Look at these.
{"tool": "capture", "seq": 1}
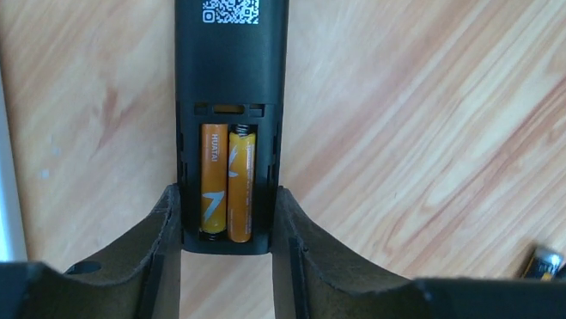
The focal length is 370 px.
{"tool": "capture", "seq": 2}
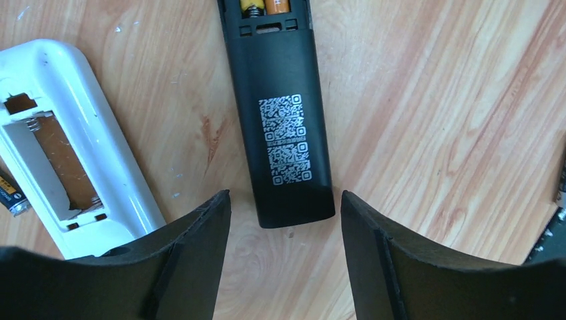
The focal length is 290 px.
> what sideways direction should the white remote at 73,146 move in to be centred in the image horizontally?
right
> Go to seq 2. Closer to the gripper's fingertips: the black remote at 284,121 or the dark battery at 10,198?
black remote
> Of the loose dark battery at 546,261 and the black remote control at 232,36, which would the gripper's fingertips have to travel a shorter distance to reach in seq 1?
black remote control
